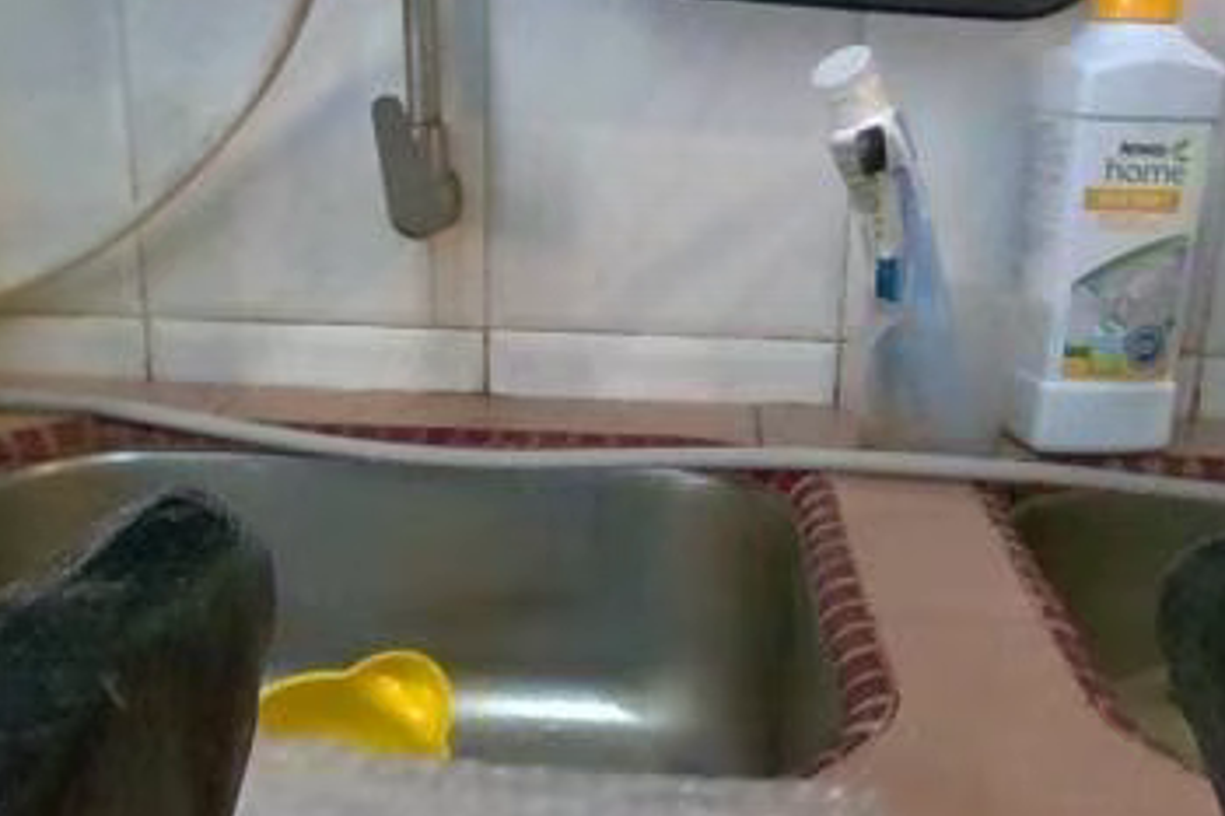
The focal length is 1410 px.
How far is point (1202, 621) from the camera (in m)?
0.10
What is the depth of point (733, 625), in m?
0.67
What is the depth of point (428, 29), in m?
0.69
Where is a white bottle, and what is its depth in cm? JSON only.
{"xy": [1128, 92], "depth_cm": 62.6}
